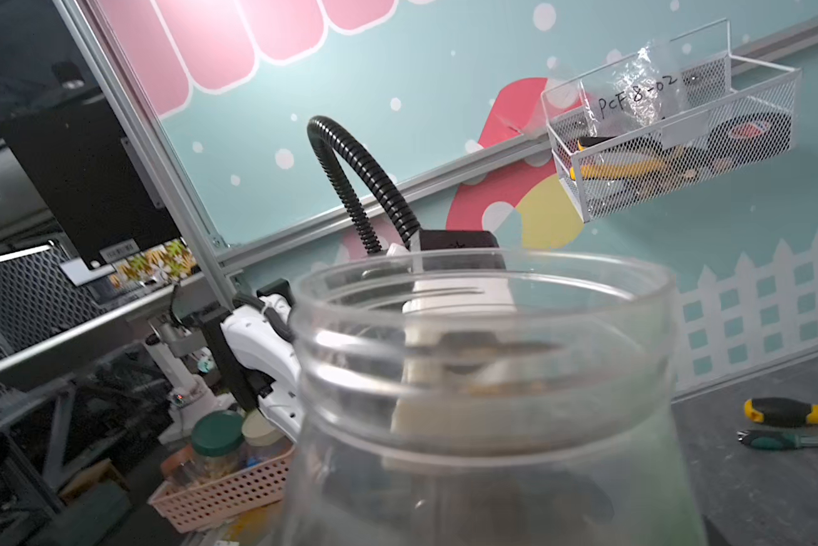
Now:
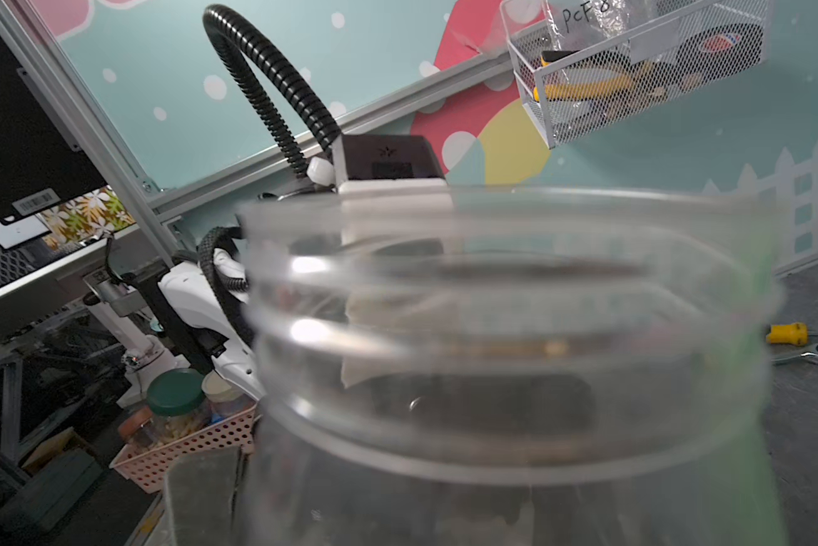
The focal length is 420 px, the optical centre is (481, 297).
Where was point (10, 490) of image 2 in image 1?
[46, 518]
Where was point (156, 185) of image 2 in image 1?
[224, 241]
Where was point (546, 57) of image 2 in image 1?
[583, 142]
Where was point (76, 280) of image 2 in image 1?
[142, 322]
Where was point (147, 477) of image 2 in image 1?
[181, 516]
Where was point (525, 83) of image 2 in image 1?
[562, 162]
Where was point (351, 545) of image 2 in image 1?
moved
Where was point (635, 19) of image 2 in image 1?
[667, 108]
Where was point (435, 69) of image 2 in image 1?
[479, 146]
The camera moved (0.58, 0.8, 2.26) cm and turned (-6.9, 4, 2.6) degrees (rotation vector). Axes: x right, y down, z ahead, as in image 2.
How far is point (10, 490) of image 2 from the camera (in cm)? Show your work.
Match in image 1: (46, 518)
Lens distortion: small, but non-square pixels can throw off triangulation
Depth by eye: about 219.8 cm
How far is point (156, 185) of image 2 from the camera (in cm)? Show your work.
Match in image 1: (224, 241)
Lens distortion: small, but non-square pixels can throw off triangulation
Depth by eye: about 58.3 cm
